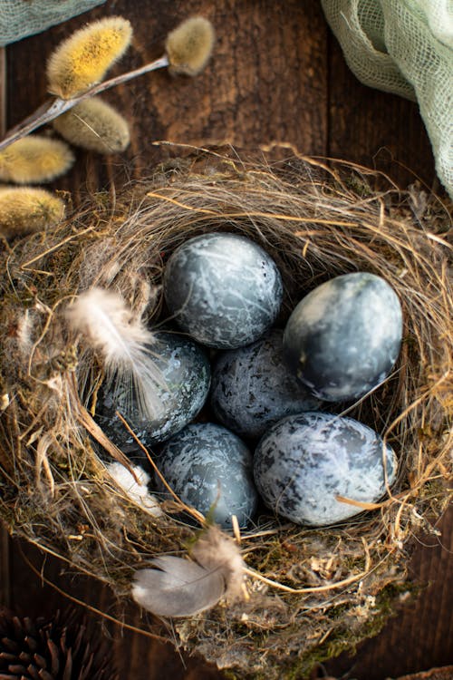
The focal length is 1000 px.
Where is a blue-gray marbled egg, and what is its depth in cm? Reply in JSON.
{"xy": [321, 468], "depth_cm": 23.0}
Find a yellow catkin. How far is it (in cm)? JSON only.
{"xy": [87, 56], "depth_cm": 24.5}
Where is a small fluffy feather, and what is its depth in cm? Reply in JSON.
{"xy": [120, 345], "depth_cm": 22.6}
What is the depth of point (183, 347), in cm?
24.7
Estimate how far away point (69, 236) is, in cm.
24.2
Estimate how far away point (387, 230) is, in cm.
24.1
